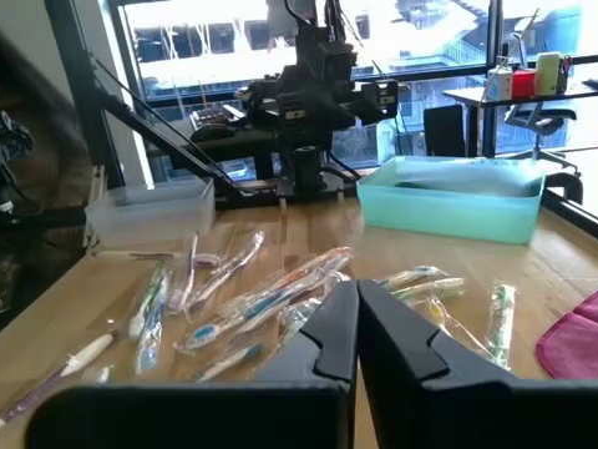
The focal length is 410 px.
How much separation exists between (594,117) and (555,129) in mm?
839

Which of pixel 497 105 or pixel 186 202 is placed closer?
pixel 186 202

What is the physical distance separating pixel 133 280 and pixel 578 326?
0.50 metres

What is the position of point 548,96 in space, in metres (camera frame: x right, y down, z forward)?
(1.397, -0.714, 2.154)

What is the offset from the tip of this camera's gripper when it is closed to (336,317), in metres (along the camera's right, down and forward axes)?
(-0.010, 0.000, -0.029)

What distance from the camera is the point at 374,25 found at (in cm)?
331.8

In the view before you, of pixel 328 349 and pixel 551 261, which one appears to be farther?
pixel 551 261

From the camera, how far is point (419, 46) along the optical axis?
3.35 meters

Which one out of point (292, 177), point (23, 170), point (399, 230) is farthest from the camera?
point (23, 170)

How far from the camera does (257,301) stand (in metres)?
0.44

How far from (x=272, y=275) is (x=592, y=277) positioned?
1.178 ft

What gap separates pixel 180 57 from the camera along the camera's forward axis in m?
3.38

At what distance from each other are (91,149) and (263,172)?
1.693ft

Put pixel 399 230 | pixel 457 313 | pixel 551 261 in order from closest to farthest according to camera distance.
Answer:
pixel 457 313 < pixel 551 261 < pixel 399 230

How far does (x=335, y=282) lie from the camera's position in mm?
460

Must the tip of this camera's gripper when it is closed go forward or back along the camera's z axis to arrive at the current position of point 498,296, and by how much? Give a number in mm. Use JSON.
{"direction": "forward", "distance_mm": 283}

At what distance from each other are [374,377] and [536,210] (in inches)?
18.75

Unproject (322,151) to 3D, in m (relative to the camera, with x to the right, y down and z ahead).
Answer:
(0.044, -0.133, 0.738)

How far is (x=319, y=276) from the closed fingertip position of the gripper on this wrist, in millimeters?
365

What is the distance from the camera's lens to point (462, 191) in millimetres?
684

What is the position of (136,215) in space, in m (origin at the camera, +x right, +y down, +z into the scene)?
(-0.247, -0.014, 0.631)

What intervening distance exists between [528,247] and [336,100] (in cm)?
33.1

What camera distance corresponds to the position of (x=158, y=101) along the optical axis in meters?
3.49

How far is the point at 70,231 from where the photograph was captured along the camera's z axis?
2.672 feet

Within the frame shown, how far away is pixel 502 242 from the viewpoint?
0.51 meters

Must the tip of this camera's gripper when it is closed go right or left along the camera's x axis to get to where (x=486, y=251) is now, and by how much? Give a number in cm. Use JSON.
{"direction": "right", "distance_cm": 22.0}

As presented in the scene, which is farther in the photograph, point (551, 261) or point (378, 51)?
point (378, 51)
